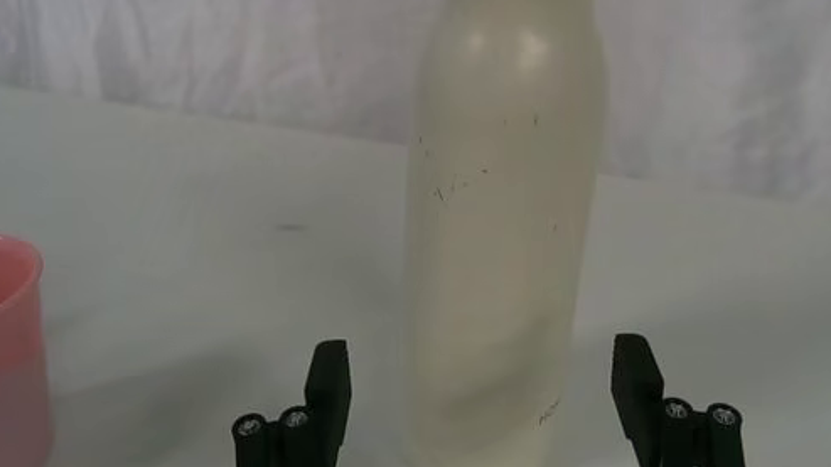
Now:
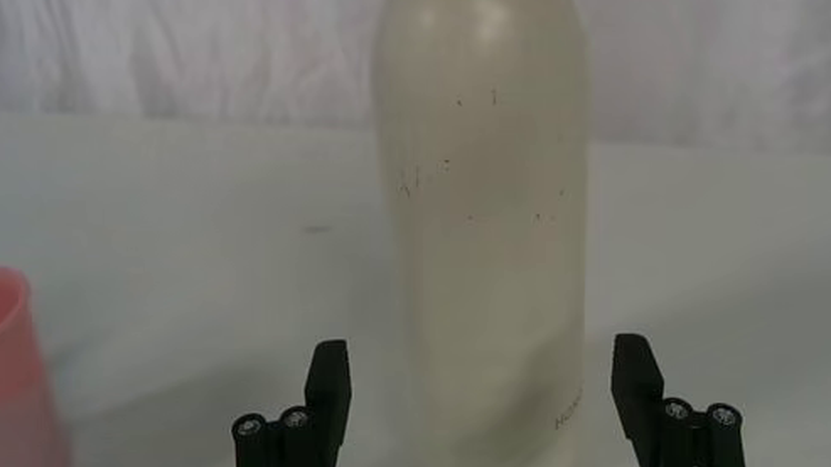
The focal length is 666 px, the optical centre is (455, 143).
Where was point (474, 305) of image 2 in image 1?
[484, 305]
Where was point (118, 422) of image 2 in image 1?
[96, 401]
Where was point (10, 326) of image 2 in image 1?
[21, 295]
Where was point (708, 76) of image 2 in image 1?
[665, 116]
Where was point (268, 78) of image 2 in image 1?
[239, 74]
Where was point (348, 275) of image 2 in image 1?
[323, 274]
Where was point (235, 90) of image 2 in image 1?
[202, 82]
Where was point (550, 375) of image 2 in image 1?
[540, 374]
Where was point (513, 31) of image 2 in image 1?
[555, 63]
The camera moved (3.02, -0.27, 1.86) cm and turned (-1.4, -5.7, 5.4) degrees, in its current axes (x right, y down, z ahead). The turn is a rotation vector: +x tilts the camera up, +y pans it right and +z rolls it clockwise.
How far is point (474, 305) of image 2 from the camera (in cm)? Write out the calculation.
In image 1: (484, 305)
Lens distortion: small
Corrected for the turn = (484, 305) rotated by (1.4, 5.7, -5.4) degrees = (565, 283)
Disparity in x = 565 − 474 = 91 px
Pixels from centre = 565 − 455 = 110 px
Depth = (focal length × move right − pixels from centre × move ahead) / disparity = (666 × 3.02 − 110 × 1.86) / 91 = (2011.32 − 204.6) / 91 = 1806.72 / 91 = 19.9 cm
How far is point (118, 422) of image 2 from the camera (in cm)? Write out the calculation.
In image 1: (96, 401)
Lens distortion: small
Corrected for the turn = (96, 401) rotated by (1.4, 5.7, -5.4) degrees = (203, 399)
Disparity in x = 203 − 118 = 85 px
Pixels from centre = 203 − 455 = -252 px
Depth = (focal length × move right − pixels from centre × move ahead) / disparity = (666 × 3.02 − (-252) × 1.86) / 85 = (2011.32 − (-468.72)) / 85 = 2480.04 / 85 = 29.2 cm
